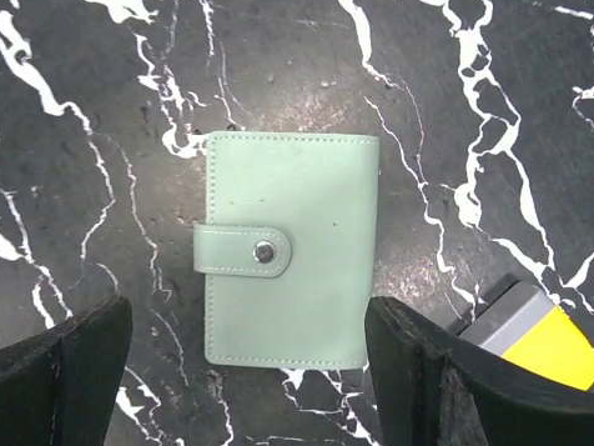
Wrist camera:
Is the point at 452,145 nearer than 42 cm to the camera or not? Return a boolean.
True

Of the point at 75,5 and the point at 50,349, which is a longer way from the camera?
The point at 75,5

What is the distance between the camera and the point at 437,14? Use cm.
22.9 cm

